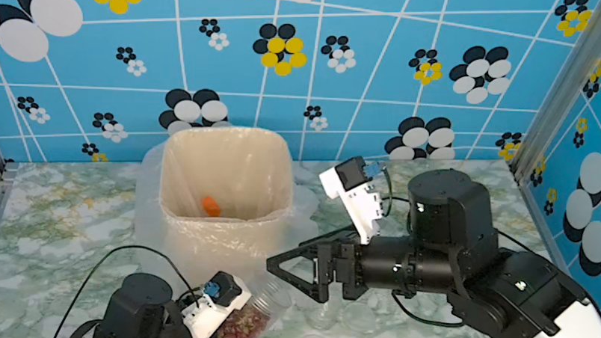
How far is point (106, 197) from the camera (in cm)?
117.5
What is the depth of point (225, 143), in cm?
92.7
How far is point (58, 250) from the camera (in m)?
1.091
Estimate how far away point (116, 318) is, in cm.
58.5
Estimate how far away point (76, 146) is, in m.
1.234
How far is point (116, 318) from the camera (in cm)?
58.6
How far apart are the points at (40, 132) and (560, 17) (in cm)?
104.5
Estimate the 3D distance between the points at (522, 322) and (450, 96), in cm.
77.1
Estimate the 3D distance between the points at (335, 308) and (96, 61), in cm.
65.3
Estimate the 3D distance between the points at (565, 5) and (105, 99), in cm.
87.2
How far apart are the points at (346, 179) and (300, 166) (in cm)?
64.9
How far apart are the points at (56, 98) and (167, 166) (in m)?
0.383
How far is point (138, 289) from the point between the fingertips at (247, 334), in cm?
21.3
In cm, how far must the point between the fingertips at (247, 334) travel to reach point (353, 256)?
24.6
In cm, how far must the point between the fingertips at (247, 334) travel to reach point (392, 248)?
26.6
